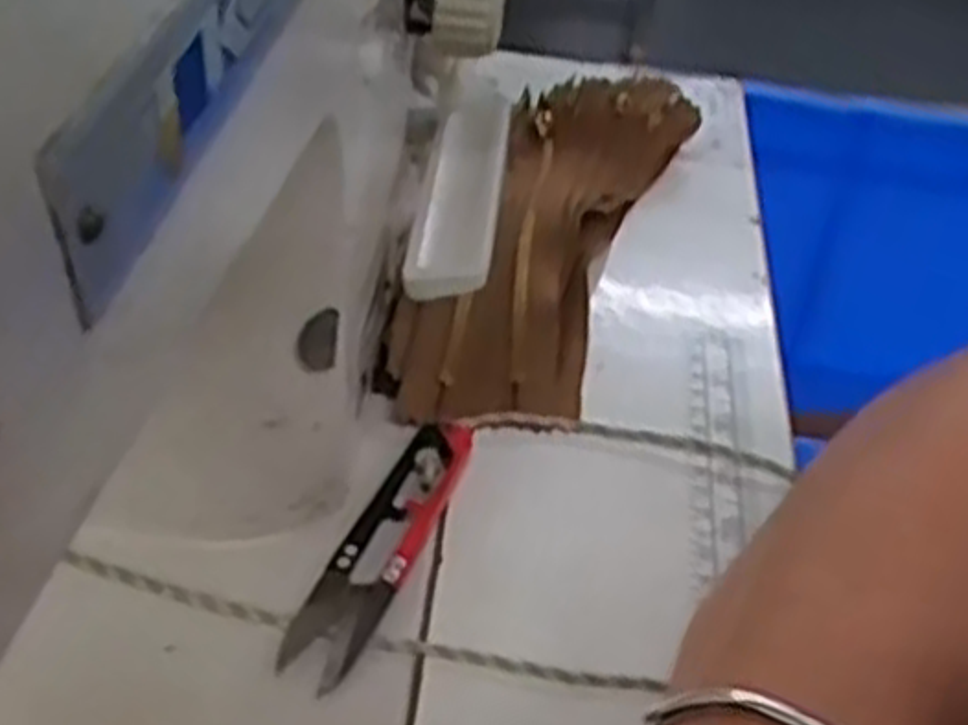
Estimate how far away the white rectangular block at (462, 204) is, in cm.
41.3
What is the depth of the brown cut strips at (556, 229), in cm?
50.0
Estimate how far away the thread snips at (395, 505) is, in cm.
37.6
